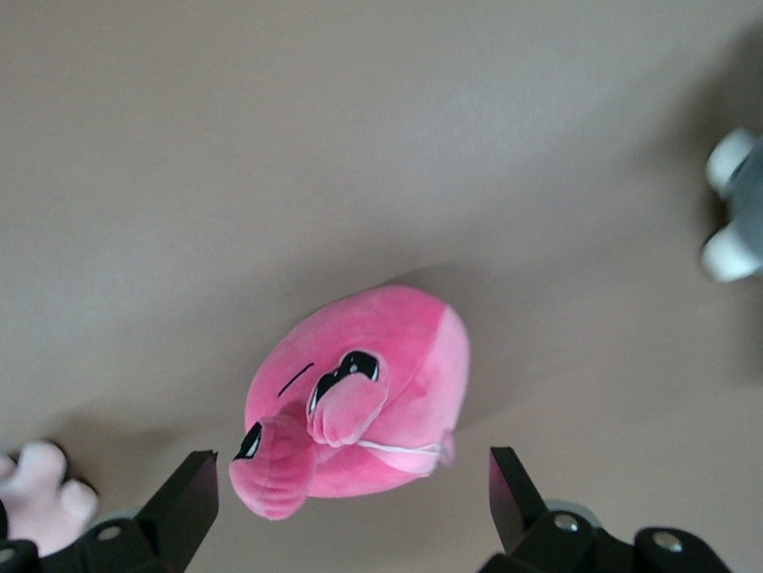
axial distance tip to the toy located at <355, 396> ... 7.4 cm
